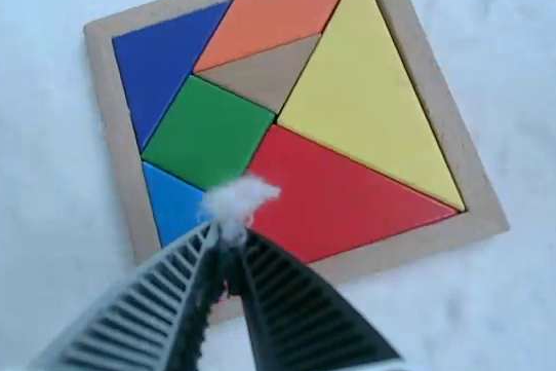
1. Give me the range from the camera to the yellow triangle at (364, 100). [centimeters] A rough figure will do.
16 cm
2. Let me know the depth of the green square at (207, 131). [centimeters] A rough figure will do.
17 cm
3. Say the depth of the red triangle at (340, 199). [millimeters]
156 mm
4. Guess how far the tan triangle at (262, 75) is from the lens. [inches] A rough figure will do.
7 in
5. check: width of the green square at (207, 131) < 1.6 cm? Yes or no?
no
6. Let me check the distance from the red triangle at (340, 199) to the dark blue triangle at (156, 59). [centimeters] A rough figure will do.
9 cm
